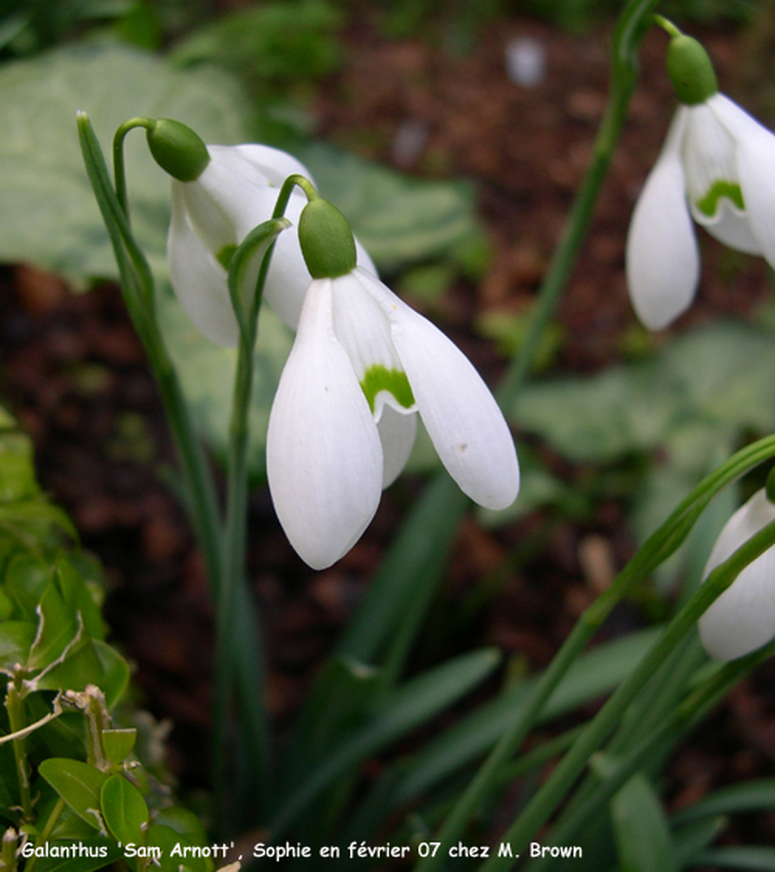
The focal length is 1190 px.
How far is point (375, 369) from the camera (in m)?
0.130
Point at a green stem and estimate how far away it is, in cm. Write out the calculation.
Location: (180, 425)
Edge pixels: (82, 113), (264, 782)
Size in pixels = √((264 − 82)² + (782 − 113)²) = 693 px
True size ≈ 9.5 cm
Depth = focal length × true size / size in pixels = 1190 × 9.5 / 693 = 16.3 cm
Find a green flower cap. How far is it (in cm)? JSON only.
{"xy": [326, 240], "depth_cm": 12.9}
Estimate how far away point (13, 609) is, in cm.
14.3
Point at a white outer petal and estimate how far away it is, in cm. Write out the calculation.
Location: (323, 443)
Edge pixels: (313, 282), (329, 564)
Size in pixels = √((329 − 313)² + (564 − 282)²) = 282 px
True size ≈ 2.9 cm
Depth = focal length × true size / size in pixels = 1190 × 2.9 / 282 = 12.2 cm
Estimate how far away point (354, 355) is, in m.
0.128
